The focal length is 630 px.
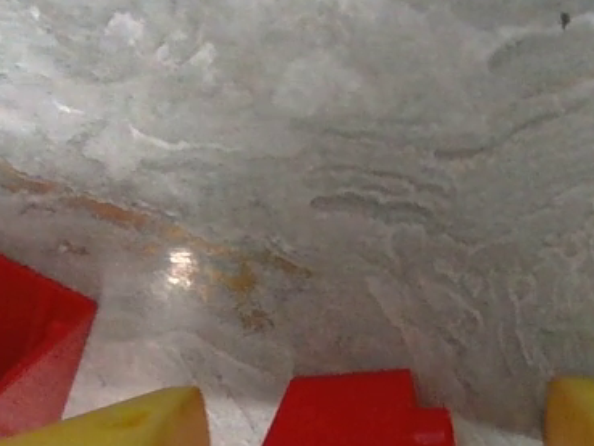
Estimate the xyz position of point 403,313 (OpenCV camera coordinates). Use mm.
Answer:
(16, 13, 93)

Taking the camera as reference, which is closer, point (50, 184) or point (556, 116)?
point (556, 116)

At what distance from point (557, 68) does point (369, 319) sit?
0.147 ft

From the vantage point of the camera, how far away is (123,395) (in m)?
0.112

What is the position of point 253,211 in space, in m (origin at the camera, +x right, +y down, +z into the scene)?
(-0.006, -0.002, 0.093)

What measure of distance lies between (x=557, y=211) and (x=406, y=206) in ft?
0.067

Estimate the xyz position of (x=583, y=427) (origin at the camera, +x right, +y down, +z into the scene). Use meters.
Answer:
(0.035, 0.025, 0.076)

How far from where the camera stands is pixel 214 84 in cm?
8.7

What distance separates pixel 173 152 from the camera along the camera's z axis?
0.093 m

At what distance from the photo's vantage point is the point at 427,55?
0.078m

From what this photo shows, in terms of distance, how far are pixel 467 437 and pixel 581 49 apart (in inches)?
2.39

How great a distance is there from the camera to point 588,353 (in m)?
0.088

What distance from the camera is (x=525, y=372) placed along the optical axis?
0.299ft

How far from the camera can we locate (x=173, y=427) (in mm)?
84

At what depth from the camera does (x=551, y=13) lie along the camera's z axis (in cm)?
7.3

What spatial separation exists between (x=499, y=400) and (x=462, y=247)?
1.01 inches

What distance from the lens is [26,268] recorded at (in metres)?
0.105

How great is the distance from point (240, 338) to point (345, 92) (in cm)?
4.3

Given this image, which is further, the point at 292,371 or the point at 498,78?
the point at 292,371

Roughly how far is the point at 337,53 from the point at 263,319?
4.2cm
